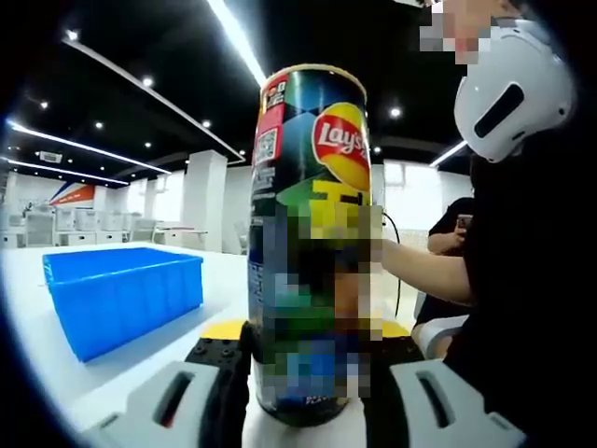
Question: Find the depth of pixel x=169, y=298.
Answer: 183 millimetres

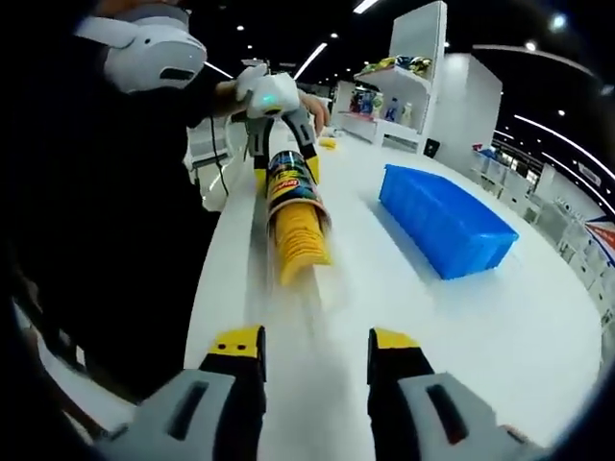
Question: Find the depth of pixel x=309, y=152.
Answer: 311 millimetres

